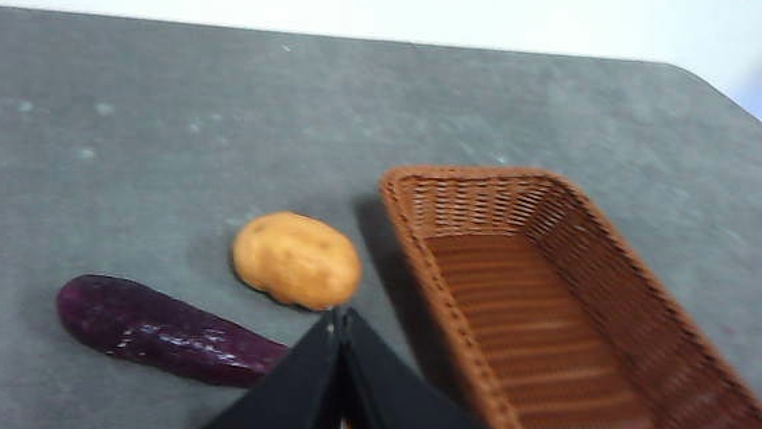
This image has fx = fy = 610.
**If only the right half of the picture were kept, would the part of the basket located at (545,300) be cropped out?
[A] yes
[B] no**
[B]

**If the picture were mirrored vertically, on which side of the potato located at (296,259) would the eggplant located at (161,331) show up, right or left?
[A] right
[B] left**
[B]

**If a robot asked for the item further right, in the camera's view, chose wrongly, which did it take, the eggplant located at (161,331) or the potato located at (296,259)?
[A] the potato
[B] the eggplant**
[B]

